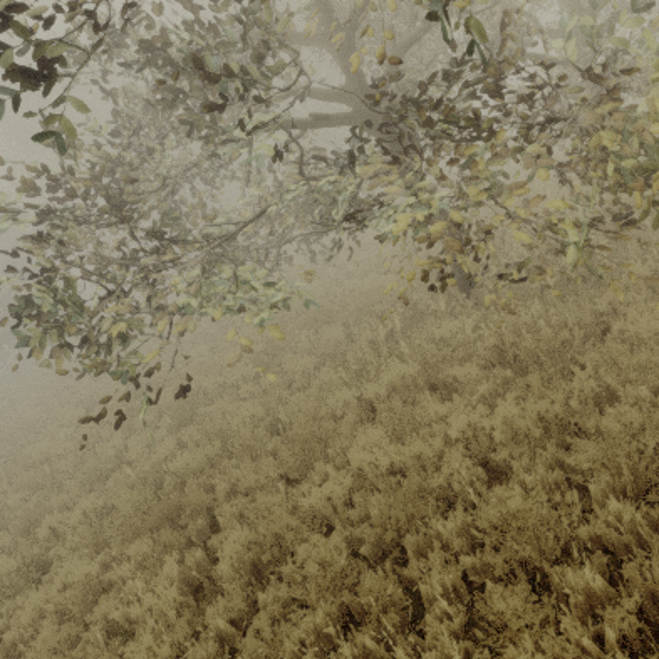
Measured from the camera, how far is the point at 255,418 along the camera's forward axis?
378 inches

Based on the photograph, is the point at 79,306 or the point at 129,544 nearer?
the point at 79,306

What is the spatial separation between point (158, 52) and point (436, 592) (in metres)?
6.38

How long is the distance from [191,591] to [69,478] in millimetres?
6212

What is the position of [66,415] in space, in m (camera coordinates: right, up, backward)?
(-7.35, -2.24, -15.55)

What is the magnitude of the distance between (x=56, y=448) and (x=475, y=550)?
11138mm

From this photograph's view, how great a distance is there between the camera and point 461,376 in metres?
7.63

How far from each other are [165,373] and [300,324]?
406 centimetres

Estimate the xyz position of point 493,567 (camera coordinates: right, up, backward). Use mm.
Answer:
(1406, -1980, -4960)

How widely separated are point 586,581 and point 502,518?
30.4 inches

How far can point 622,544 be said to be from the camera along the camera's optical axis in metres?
4.50

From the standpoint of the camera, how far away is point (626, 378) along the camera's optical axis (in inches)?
240

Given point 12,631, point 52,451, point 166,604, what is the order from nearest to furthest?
point 166,604, point 12,631, point 52,451

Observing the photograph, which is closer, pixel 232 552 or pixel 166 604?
pixel 166 604

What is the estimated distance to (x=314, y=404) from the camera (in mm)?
8858

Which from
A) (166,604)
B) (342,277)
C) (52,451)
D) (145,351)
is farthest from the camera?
(145,351)

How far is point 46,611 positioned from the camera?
745 cm

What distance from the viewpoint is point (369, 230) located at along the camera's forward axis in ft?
68.5

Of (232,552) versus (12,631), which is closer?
(232,552)

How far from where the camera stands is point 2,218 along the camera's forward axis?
663cm

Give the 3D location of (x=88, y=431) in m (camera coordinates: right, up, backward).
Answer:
(-6.03, -2.42, -13.97)

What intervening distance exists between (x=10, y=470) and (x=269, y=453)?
8.26 meters

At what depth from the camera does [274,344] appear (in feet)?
42.3
